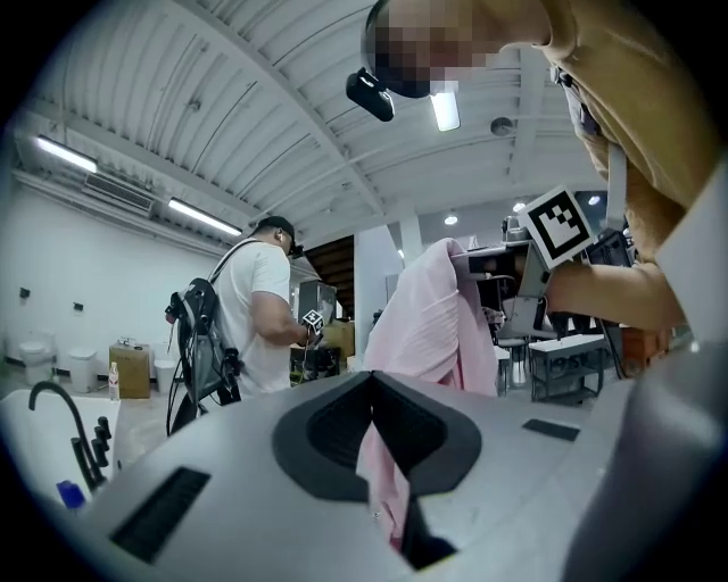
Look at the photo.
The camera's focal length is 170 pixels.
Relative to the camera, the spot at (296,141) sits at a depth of 136 cm.
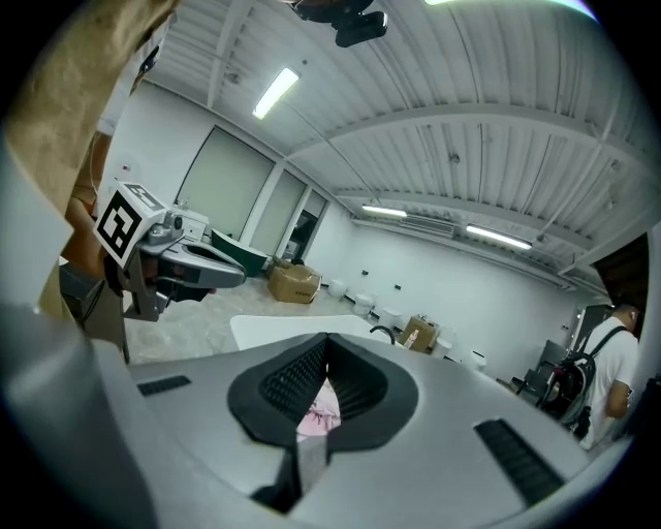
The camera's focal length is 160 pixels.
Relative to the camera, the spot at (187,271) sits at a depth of 14 cm.
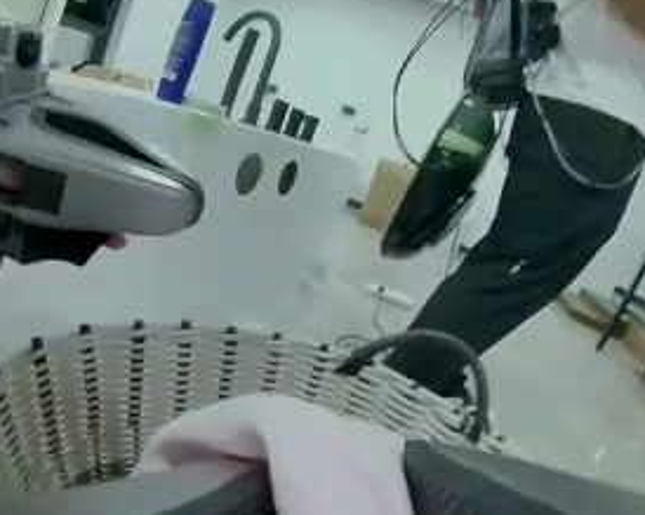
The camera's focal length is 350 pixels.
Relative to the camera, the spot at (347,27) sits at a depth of 381 cm.
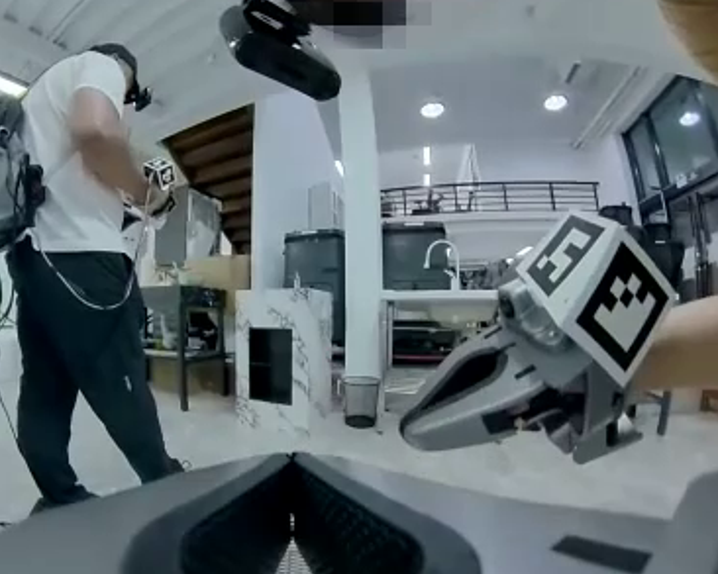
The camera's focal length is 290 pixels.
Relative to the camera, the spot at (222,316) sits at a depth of 213 cm.
